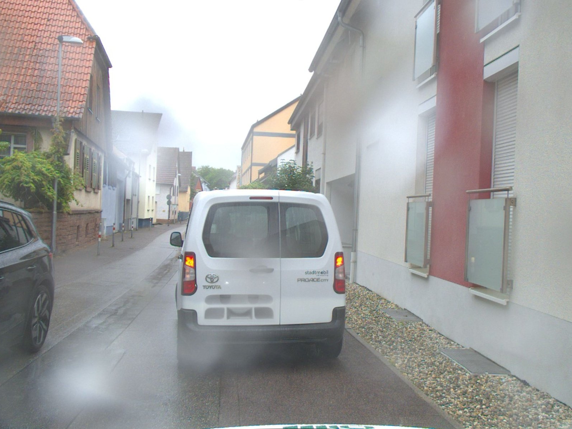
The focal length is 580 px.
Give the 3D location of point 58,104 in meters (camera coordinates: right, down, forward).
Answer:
(-7.50, -3.46, 19.21)

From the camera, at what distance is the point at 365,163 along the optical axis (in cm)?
1358

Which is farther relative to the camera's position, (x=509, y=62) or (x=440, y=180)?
(x=440, y=180)

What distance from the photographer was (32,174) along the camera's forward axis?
16257mm

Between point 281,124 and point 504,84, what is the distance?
4821 cm

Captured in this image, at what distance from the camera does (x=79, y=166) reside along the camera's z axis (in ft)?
70.6

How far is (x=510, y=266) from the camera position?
231 inches

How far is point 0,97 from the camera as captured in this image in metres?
18.8

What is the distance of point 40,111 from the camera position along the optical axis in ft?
61.5

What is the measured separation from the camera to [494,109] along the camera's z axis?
22.4 feet

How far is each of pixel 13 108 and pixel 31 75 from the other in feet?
5.29

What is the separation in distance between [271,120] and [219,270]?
162 feet

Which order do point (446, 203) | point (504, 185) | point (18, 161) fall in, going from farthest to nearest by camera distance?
point (18, 161) > point (446, 203) > point (504, 185)

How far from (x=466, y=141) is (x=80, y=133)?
16.7m

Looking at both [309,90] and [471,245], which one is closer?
[471,245]

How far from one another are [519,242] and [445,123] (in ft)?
9.15

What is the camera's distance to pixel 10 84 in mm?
19282

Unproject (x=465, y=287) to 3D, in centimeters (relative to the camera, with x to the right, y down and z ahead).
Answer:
(226, 88, 724)

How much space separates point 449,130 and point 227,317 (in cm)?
422

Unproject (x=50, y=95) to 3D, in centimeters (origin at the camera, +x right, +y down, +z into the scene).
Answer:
(-785, -377, 1940)

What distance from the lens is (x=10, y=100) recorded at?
18912mm

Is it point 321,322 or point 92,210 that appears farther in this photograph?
point 92,210

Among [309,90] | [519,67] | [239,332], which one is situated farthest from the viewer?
[309,90]
